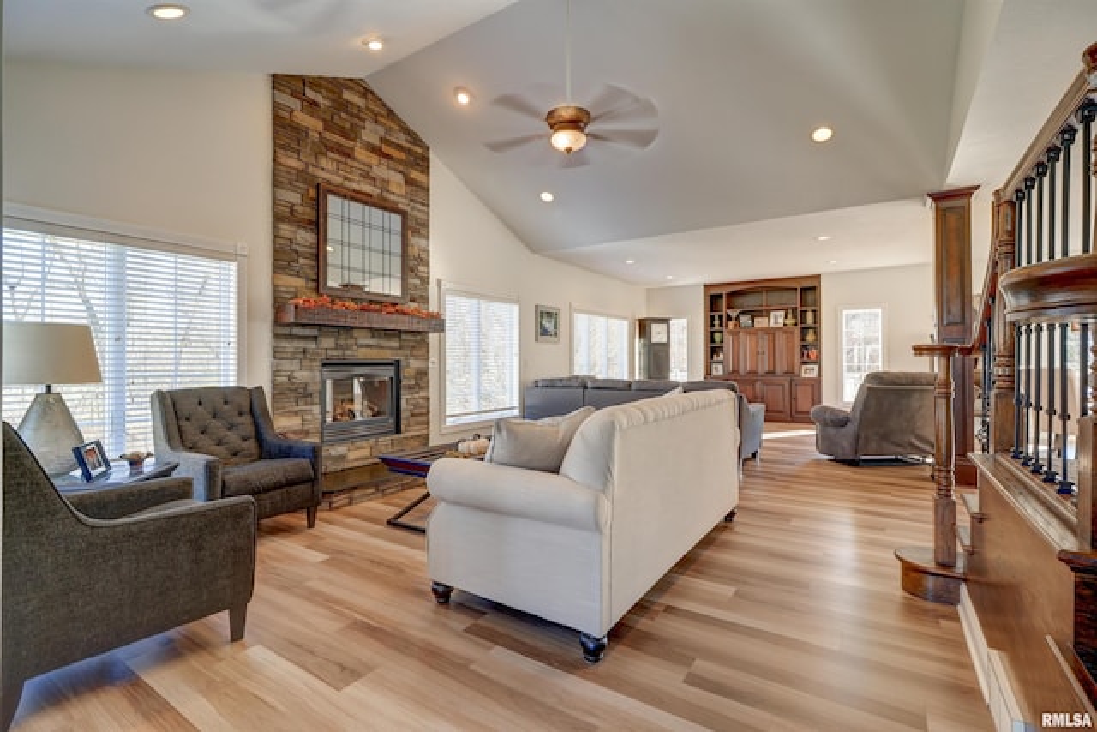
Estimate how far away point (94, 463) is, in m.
2.692
